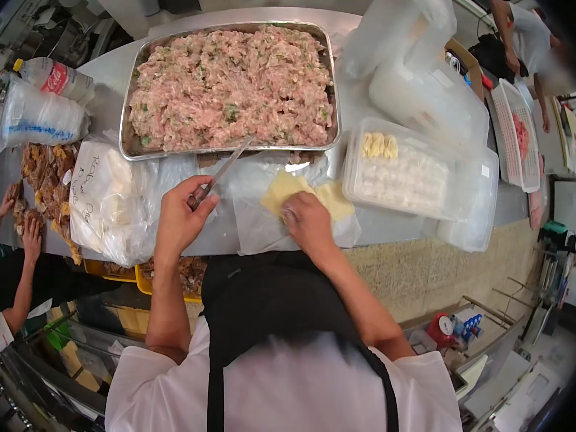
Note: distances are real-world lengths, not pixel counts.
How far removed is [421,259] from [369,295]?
1.60 m

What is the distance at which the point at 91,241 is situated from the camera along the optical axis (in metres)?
0.38

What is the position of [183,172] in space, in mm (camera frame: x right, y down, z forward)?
(-232, -99, 450)

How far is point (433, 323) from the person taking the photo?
4.585ft

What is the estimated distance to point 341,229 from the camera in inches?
19.79

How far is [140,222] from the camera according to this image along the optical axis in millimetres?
377

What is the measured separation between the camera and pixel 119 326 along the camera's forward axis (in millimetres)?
1403

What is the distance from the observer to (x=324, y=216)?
0.38m

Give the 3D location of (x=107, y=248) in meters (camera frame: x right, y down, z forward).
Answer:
(-0.421, 0.078, 0.385)

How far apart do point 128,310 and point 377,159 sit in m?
2.07

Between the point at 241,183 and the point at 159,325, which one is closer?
the point at 159,325

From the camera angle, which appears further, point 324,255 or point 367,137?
point 367,137

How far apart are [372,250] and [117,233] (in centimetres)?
154.8

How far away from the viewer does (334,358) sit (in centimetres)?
19.9

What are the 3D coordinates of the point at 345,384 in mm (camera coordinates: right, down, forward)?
(61, 167, 168)

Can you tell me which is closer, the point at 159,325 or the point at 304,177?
the point at 159,325

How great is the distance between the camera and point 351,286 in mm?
363

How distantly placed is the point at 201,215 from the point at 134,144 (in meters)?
0.32

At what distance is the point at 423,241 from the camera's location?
1.60 metres

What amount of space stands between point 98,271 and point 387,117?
1.91 metres

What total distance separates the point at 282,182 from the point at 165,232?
0.922ft
